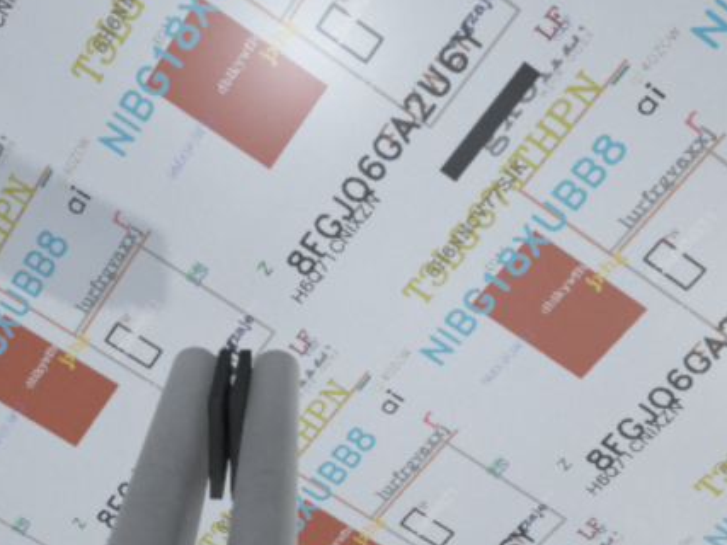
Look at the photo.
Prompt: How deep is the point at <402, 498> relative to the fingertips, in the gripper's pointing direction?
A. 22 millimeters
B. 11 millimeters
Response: A.

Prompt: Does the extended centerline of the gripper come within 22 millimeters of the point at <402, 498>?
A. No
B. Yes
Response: A.

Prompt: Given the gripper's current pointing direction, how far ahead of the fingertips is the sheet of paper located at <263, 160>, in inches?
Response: 0.9 inches

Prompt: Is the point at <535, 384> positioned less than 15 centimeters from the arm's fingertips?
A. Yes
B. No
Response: A.

